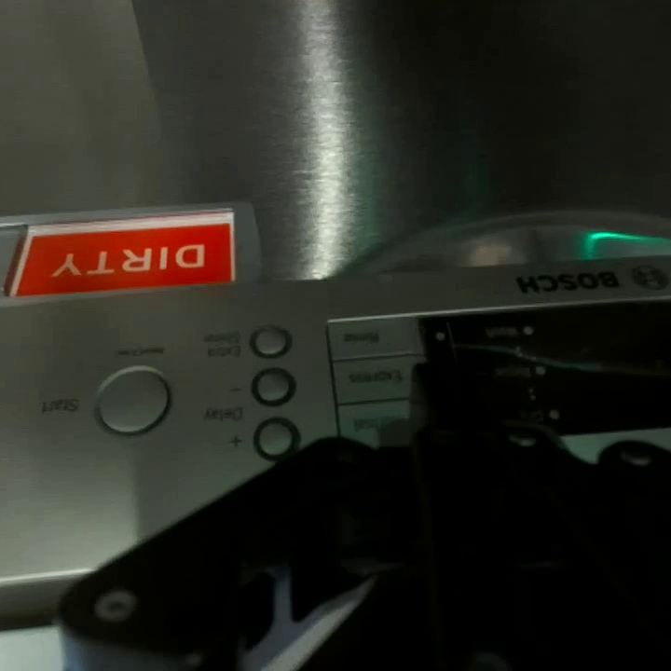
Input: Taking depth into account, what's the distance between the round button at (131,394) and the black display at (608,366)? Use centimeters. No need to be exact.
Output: Roughly 14 cm
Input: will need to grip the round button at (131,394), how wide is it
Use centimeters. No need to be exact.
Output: Roughly 2 cm
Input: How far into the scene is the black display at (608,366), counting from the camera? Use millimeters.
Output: Roughly 207 mm
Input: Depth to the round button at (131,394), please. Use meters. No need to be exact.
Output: Roughly 0.20 m
